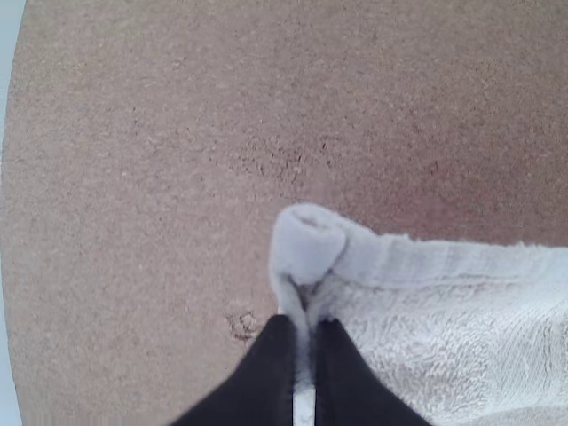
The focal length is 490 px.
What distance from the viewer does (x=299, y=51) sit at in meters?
0.184

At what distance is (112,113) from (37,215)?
57 millimetres

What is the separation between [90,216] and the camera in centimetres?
18.7

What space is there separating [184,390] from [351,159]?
123 millimetres

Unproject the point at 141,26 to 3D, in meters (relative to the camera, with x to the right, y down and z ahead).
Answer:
(-0.068, -0.081, 0.177)

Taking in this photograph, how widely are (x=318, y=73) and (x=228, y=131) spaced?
42 millimetres

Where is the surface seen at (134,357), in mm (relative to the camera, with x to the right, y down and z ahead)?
(-76, 60, 196)

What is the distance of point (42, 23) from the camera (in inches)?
6.76

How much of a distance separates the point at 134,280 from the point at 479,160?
6.07 inches

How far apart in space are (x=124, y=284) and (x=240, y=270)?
0.165 ft

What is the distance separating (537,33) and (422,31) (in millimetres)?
61

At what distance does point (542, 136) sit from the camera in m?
0.198

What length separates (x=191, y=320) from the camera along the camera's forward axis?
0.196 m

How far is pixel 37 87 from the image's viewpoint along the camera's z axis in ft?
0.579

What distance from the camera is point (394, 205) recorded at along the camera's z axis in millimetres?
196

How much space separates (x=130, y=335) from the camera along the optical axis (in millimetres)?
195

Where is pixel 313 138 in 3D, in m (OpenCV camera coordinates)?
(0.003, -0.033, 0.190)

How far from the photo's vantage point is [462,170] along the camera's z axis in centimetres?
19.7

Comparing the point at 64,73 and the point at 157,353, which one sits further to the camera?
the point at 157,353
